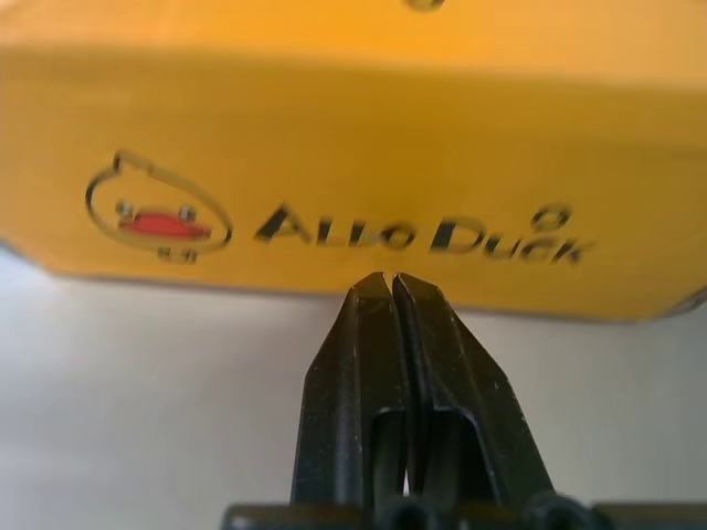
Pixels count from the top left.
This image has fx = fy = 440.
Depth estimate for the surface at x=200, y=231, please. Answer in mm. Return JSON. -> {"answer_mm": 93}
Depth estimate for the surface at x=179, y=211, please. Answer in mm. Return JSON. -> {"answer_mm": 88}
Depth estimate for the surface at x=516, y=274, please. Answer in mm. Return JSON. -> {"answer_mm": 99}
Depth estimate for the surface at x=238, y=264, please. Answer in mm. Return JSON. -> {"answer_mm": 101}
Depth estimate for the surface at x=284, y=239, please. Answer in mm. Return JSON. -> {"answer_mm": 93}
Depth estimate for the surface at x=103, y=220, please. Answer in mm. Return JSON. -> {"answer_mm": 94}
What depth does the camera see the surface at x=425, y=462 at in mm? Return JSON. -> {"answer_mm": 65}
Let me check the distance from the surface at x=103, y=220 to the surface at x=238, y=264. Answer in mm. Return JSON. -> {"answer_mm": 30}
